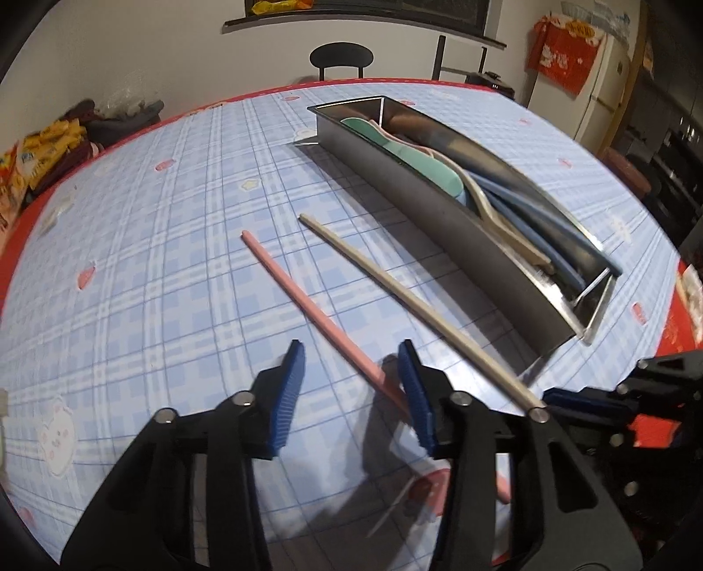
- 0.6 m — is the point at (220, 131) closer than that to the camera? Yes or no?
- yes
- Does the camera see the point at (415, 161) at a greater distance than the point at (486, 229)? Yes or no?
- yes
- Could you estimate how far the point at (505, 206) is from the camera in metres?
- around 0.185 m
